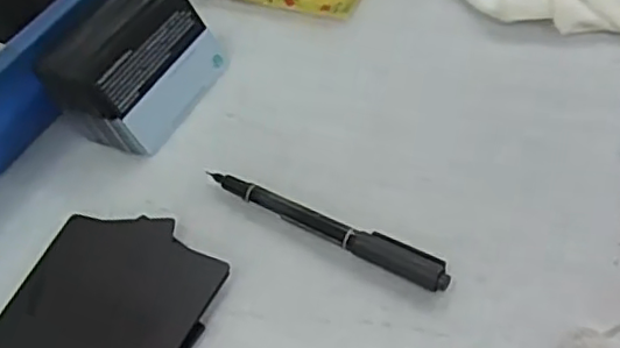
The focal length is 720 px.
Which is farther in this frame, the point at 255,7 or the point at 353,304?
the point at 255,7

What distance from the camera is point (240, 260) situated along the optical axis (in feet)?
1.11

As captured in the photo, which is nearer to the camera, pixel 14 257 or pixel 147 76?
pixel 14 257

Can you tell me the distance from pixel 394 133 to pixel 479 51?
0.08 metres

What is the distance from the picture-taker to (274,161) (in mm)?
374

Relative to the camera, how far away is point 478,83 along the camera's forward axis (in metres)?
0.40

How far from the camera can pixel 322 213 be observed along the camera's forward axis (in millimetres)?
341

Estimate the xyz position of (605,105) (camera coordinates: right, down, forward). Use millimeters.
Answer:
(160, -37, 388)

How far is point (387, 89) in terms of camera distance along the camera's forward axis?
40.8cm

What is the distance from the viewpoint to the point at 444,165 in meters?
0.37

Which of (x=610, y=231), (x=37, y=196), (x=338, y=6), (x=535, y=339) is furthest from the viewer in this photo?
(x=338, y=6)

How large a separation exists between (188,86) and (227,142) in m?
0.05

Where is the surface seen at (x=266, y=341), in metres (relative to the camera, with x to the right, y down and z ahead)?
(-0.019, 0.072, 0.308)

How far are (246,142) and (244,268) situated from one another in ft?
0.27

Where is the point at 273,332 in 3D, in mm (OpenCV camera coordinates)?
(-16, 69, 310)

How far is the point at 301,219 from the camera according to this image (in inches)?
13.49

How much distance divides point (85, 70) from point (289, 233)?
0.445 feet

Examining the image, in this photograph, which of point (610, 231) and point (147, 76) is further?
point (147, 76)

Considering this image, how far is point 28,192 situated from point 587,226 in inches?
11.06

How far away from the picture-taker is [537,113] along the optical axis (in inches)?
15.05

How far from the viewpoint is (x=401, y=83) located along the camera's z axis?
409 millimetres

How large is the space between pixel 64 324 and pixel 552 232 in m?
0.22

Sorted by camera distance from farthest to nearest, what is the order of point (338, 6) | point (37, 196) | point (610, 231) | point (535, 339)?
1. point (338, 6)
2. point (37, 196)
3. point (610, 231)
4. point (535, 339)
